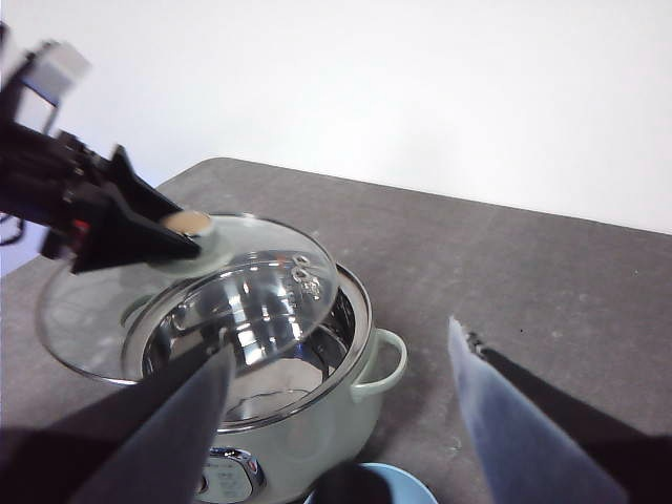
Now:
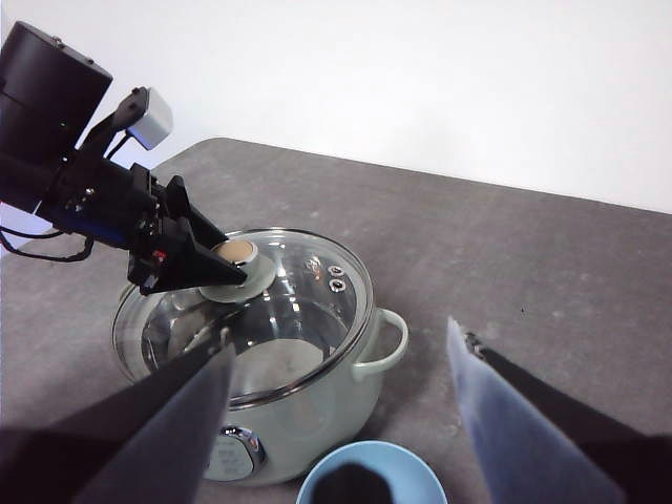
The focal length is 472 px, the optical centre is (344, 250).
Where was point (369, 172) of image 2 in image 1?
[368, 192]
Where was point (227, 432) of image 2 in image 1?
[226, 454]
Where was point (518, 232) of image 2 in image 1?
[516, 252]
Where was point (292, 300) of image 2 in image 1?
[291, 320]
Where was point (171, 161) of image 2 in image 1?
[173, 180]
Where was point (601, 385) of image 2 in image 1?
[600, 406]
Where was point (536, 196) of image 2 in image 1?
[533, 216]
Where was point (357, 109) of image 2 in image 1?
[357, 130]
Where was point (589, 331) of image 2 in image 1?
[588, 351]
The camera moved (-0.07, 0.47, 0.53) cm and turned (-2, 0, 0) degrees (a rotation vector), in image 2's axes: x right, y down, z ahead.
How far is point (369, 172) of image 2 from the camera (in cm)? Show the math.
In image 1: (368, 192)
Lens distortion: small
Without the rotation = (368, 192) rotated by (2, 0, 0) degrees = (368, 175)
Disparity in y = 175 - 172 = 3 px, too small to triangulate
Estimated depth ≈ 89.7 cm
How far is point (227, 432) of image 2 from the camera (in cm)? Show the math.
In image 1: (226, 454)
Lens distortion: small
Without the rotation = (226, 454) rotated by (2, 0, 0) degrees = (228, 435)
Disparity in y = 435 - 432 = 3 px, too small to triangulate
Estimated depth ≈ 36.2 cm
